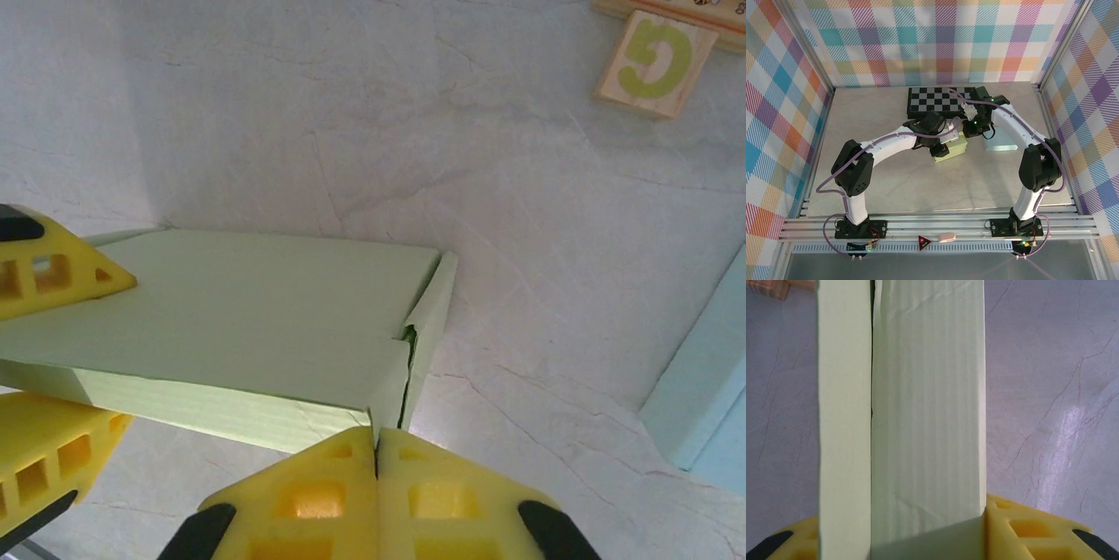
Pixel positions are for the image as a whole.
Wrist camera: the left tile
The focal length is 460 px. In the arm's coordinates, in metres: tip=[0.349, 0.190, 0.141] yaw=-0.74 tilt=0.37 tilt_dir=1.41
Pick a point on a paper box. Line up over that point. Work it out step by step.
Paper box: pixel (233, 303)
Going straight down, the gripper lands at: (385, 426)
Gap right in the picture: about -0.054 m
Gap up in the picture: about 0.022 m
Picture right, in the arm's axes = (cos(yaw), sin(yaw)) = (cos(-0.74), sin(-0.74)) = (0.738, -0.674)
Picture up, in the arm's axes = (-sin(yaw), cos(yaw)) = (0.674, 0.738)
Move = gap right * picture right + gap up * picture up = -0.054 * (0.738, -0.674) + 0.022 * (0.674, 0.738) = (-0.025, 0.053) m
New position = tip + move = (0.349, 0.190) + (-0.025, 0.053) = (0.324, 0.243) m
Length of the move = sqrt((-0.025)^2 + 0.053^2) = 0.059 m
Lined up to begin with (within 0.02 m)? 0.059 >= 0.02, so no
